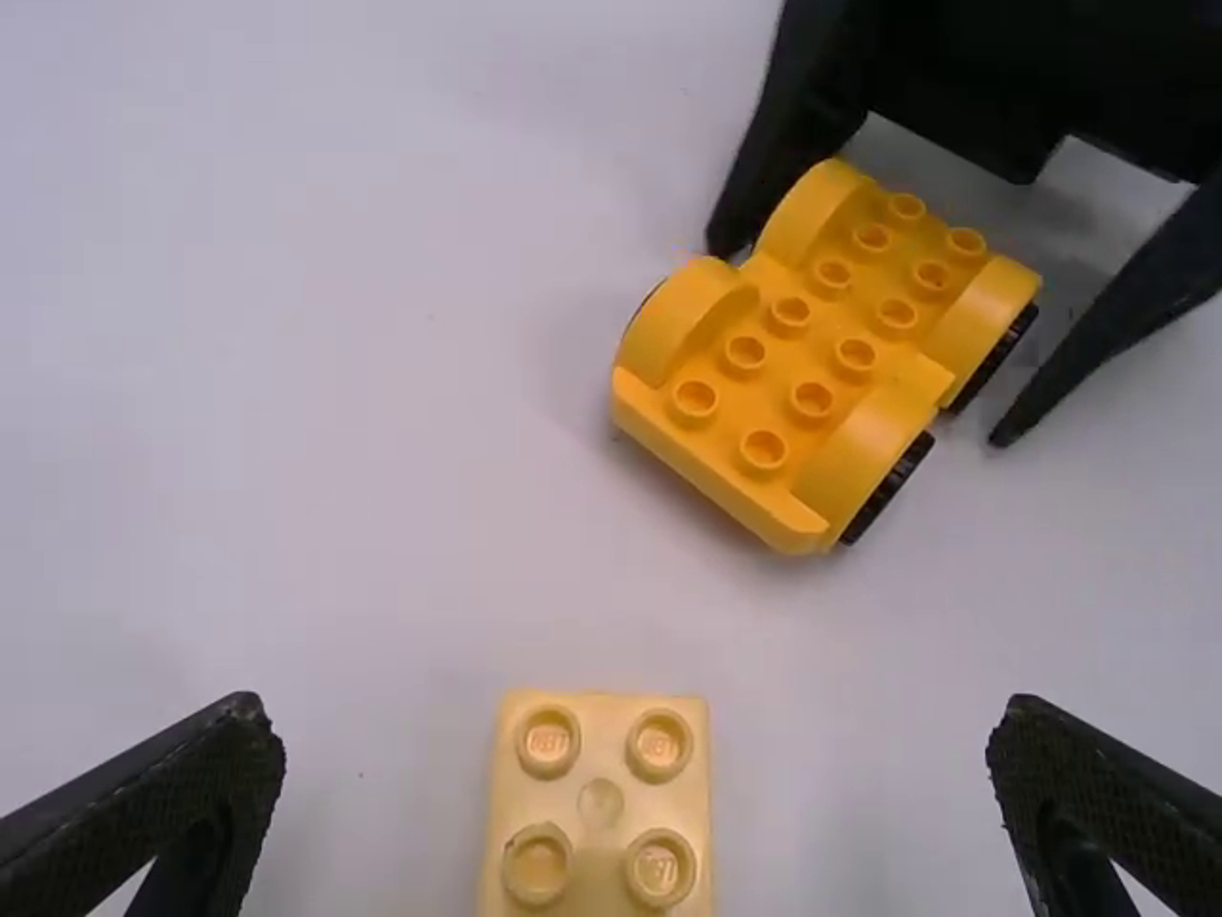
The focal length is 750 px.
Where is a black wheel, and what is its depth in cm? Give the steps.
Location: (923, 444)
Opposite edges: (845, 543), (930, 434)
Span in pixels = sqrt((930 - 845)^2 + (543 - 434)^2) = 138 px
True span ≈ 2.5 cm
Distance from the camera = focal length * true span / span in pixels = 750 * 2.5 / 138 = 13.6 cm
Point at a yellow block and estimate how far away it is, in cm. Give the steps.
Location: (600, 831)
Opposite edges: (491, 804), (709, 804)
Span in pixels = 709 - 491 = 218 px
True span ≈ 3.1 cm
Distance from the camera = focal length * true span / span in pixels = 750 * 3.1 / 218 = 10.7 cm
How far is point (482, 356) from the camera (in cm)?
17.0
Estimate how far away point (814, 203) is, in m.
0.163
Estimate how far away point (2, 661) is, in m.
0.127
